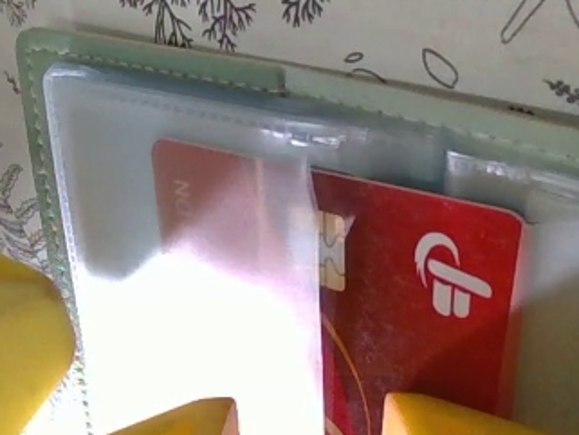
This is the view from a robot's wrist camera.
Which one is more distant from the lens: the card holder seen at 44,134 or the red credit card seen at 435,269? -> the card holder
Depth-wise, the surface at 372,15 or the surface at 289,356: which comes first? -> the surface at 372,15
What is the depth value of the surface at 340,237? -> 93 mm
